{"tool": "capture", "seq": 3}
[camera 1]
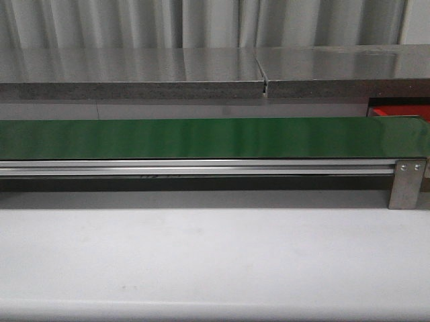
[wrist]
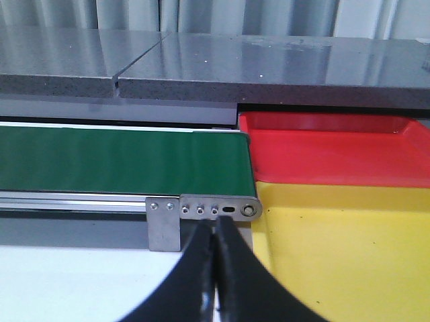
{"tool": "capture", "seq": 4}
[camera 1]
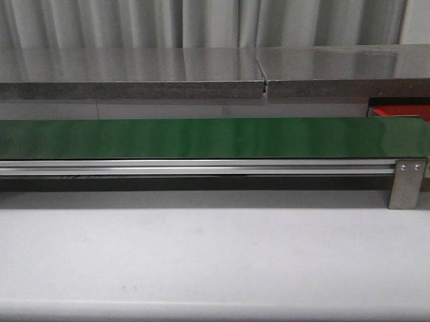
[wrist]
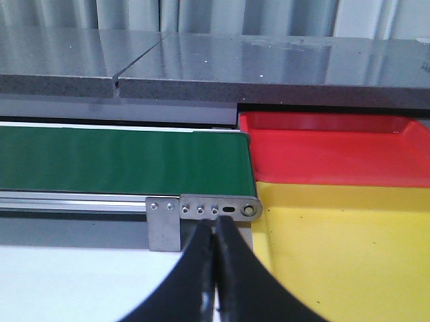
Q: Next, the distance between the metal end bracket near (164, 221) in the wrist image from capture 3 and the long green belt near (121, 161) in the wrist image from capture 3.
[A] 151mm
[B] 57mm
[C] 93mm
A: C
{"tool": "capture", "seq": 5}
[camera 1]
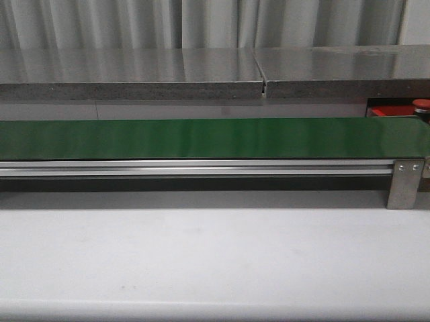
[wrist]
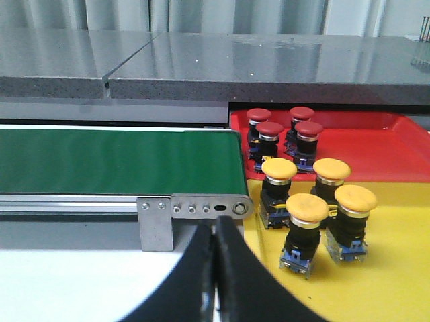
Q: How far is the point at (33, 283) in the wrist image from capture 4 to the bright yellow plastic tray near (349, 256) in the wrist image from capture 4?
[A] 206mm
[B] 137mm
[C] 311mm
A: C
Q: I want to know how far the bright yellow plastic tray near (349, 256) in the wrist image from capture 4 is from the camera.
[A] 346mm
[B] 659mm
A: A
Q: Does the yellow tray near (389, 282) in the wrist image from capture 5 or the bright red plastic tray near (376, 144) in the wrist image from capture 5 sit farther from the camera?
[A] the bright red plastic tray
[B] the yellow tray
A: A
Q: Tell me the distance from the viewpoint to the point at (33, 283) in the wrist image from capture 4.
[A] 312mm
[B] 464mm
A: A
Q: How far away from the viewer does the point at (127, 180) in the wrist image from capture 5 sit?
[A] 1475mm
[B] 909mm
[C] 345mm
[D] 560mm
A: C
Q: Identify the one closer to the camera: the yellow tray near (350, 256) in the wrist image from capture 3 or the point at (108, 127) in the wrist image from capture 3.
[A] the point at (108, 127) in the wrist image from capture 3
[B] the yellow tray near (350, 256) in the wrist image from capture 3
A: B
